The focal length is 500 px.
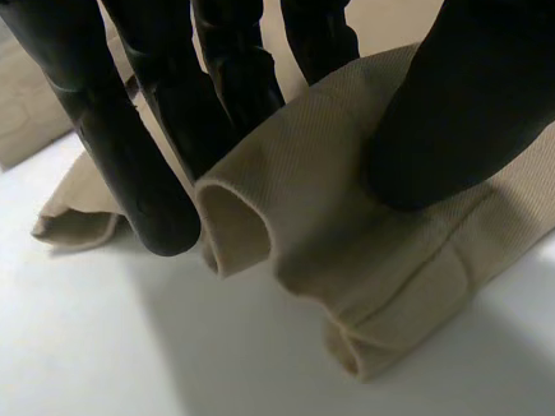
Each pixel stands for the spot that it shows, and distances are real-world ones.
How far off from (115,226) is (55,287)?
0.03 metres

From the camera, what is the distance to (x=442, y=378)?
0.11 meters

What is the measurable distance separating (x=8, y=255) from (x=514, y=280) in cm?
21.1

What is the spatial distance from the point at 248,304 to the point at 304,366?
0.03 meters

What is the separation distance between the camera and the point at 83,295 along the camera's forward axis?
0.18m

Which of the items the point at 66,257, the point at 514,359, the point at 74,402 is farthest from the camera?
the point at 66,257

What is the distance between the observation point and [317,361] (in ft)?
0.40

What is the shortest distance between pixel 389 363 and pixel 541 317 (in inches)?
1.44

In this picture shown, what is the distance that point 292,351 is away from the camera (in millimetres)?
128

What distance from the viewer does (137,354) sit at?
149 mm

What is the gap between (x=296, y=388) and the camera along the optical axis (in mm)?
119

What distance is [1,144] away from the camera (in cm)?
32.1

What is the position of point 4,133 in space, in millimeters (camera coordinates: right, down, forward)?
(-169, -46, 320)

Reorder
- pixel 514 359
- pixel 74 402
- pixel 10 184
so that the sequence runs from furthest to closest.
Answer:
pixel 10 184 → pixel 74 402 → pixel 514 359

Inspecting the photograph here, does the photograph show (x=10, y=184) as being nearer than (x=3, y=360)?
No

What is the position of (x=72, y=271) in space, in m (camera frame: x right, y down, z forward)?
(-0.080, 0.025, 0.198)

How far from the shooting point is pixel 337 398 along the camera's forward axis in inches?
4.47

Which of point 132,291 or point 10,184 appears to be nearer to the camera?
point 132,291

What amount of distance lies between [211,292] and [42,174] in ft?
0.60

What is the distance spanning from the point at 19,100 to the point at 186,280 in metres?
0.22

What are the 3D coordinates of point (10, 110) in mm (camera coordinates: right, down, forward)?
(-164, -60, 320)

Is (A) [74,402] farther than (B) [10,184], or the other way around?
(B) [10,184]

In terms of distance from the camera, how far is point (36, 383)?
0.16 m
